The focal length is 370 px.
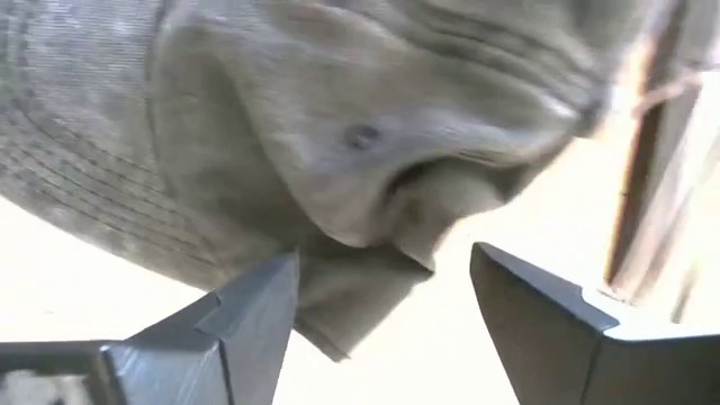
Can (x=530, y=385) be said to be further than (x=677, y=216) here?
No

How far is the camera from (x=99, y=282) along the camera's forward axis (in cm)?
18.8

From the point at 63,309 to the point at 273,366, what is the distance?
173mm

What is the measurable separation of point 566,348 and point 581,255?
0.598ft

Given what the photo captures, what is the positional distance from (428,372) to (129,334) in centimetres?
17.3

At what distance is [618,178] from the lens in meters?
0.213

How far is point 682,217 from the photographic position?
21.8 centimetres

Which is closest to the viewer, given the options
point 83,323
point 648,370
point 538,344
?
point 648,370

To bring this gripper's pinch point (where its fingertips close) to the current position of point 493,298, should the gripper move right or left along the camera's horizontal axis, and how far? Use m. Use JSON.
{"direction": "right", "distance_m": 0.024}

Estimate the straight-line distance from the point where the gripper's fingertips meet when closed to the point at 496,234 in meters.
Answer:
0.123

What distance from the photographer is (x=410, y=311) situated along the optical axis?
0.215 meters

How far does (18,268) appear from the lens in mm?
181

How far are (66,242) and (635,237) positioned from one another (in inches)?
12.39

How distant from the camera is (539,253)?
218 millimetres

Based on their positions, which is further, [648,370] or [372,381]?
[372,381]

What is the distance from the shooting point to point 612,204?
0.216m

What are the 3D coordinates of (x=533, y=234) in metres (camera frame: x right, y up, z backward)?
(0.103, -0.018, -0.214)

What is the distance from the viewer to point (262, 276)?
0.264 ft

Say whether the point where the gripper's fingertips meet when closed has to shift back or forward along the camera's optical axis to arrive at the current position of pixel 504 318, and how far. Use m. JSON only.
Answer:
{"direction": "back", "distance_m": 0.021}

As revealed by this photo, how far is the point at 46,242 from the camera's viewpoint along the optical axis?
0.590ft

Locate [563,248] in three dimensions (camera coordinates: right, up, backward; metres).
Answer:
(0.123, -0.027, -0.219)

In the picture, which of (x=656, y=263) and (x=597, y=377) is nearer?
(x=597, y=377)

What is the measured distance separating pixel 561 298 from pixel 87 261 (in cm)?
21.1

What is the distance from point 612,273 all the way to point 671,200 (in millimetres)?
54

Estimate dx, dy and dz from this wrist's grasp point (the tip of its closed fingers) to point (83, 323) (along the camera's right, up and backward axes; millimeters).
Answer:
(-156, -45, -82)

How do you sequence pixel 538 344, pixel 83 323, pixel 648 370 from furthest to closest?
pixel 83 323, pixel 538 344, pixel 648 370

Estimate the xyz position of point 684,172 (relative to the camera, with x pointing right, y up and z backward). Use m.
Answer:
(0.189, 0.018, -0.210)
